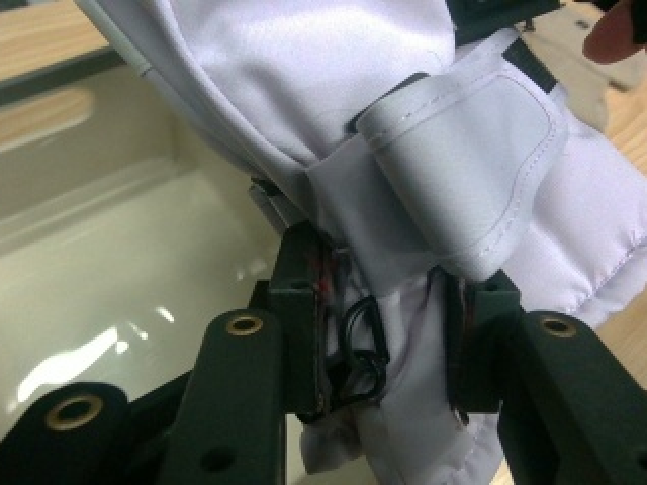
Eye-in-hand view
Input: Is it more than 400mm from the camera to point (110, 326)?
Output: No.
Input: Compared to point (267, 104), how much farther from the lens is point (130, 138)?
Output: 202mm.
Input: Which one is farther, camera-wise: point (383, 41) or point (126, 102)?
Output: Point (126, 102).
Input: Point (126, 102) from point (643, 126), distance?
Output: 462mm.
Input: what depth is point (41, 378) at
Output: 233mm.
Input: How far from the camera would you say point (643, 126) is?
Output: 422mm.
